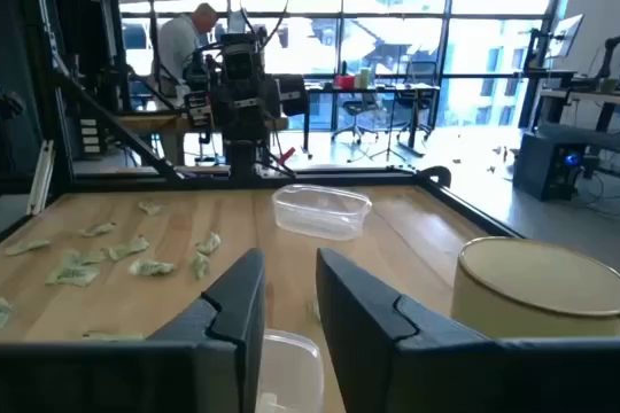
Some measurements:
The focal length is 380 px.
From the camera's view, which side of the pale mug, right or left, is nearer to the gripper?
Left.
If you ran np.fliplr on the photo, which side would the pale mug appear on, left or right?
Left.
